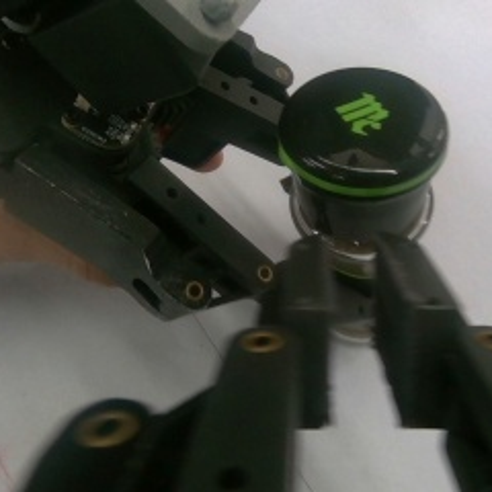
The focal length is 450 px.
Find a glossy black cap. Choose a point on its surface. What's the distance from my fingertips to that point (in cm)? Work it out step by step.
Where the fingertips would meet: pixel (345, 280), depth: about 11.2 cm
Glossy black cap: pixel (363, 121), depth: about 10.7 cm
Forward = object depth - fingertip depth = 10.7 - 11.2 = -0.5 cm
Right of the fingertips: about 0.4 cm
Down from the fingertips: about -3.8 cm
Distance = sqrt(forward^2 + right^2 + down^2) = sqrt((-0.5)^2 + 0.4^2 + (-3.8)^2) = 3.9 cm
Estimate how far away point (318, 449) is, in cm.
16.7
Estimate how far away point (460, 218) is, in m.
0.214
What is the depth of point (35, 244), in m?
0.131
